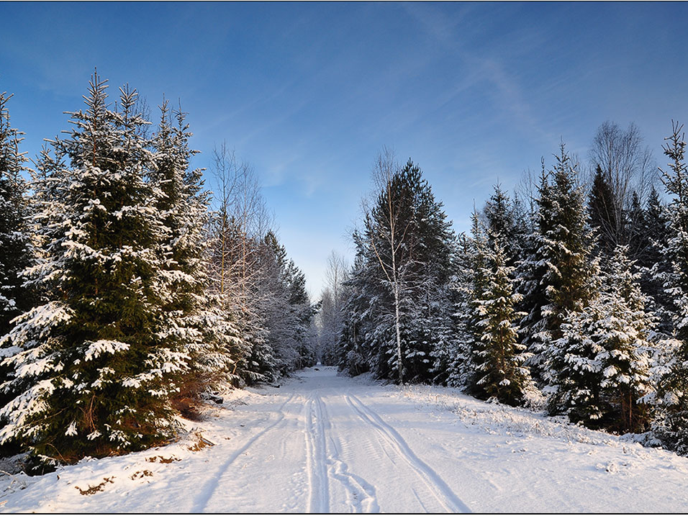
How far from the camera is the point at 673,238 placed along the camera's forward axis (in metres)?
9.96

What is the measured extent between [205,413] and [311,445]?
6.49 m

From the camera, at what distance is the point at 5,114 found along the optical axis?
1192cm

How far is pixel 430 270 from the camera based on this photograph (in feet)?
87.8

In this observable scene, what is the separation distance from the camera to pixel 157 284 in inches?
405

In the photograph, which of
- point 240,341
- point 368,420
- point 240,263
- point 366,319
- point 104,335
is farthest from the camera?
point 366,319

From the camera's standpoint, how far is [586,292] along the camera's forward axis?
16.9 m

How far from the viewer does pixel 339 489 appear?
611cm

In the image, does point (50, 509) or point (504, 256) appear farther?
point (504, 256)

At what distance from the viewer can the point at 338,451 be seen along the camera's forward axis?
28.0 feet

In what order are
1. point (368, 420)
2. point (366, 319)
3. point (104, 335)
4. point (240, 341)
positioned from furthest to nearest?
point (366, 319) → point (240, 341) → point (368, 420) → point (104, 335)

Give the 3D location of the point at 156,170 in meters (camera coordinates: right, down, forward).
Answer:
(-5.94, -2.78, 11.88)

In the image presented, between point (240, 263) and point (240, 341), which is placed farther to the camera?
point (240, 263)

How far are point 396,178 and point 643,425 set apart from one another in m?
19.3

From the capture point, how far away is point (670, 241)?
32.3 ft

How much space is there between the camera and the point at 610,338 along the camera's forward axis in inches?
431

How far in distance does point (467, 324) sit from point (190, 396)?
1270 cm

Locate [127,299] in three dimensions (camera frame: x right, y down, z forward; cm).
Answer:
(-527, 100, 913)

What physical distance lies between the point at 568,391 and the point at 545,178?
11.5 meters

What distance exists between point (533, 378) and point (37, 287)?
20.6m

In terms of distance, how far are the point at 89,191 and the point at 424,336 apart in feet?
63.3

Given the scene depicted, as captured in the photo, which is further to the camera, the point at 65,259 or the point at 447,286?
the point at 447,286

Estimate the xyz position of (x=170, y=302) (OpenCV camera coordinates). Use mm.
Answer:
(-5214, 1349, 11238)
